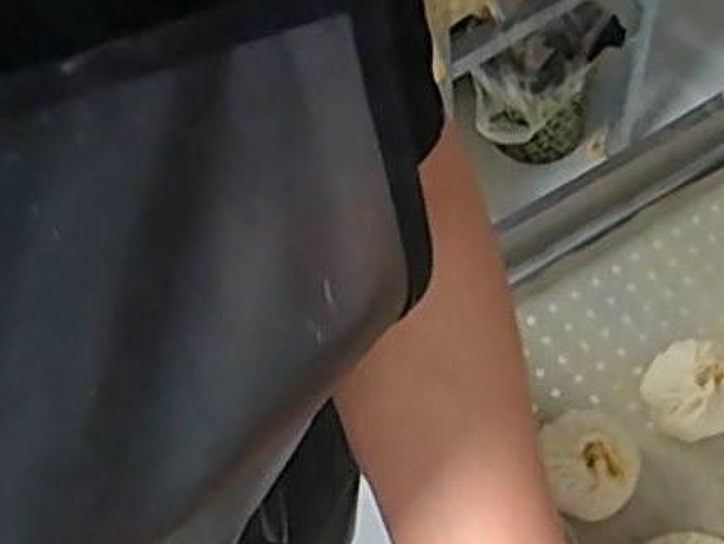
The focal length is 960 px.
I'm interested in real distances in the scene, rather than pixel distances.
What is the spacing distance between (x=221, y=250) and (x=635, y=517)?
16.33 inches

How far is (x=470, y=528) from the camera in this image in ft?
1.19

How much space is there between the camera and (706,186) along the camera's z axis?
70.5 centimetres

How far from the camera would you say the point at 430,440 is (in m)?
0.38

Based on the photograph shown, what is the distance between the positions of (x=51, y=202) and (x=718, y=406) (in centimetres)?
45.6

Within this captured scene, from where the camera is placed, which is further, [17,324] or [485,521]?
[485,521]

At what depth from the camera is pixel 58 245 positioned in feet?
0.73

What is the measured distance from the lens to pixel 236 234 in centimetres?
24.7

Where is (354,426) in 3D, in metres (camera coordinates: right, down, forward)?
(-0.003, 0.064, 0.396)

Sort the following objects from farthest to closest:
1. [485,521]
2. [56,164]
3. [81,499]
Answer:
1. [485,521]
2. [81,499]
3. [56,164]

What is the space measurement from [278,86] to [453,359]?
0.17 meters

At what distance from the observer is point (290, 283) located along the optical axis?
0.26m

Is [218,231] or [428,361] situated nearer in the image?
[218,231]

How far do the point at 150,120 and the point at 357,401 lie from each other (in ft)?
0.62

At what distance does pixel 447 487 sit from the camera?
37.0 cm

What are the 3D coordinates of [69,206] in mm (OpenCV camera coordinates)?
(-64, -14, 223)

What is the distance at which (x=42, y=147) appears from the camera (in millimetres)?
216

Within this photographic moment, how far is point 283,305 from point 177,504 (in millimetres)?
60

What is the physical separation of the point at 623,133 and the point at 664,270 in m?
1.04

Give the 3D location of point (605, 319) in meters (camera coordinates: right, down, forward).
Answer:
(0.168, 0.032, 0.654)

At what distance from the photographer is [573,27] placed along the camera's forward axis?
156.0 centimetres

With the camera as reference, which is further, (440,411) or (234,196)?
(440,411)

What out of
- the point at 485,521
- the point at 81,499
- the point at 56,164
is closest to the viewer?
the point at 56,164
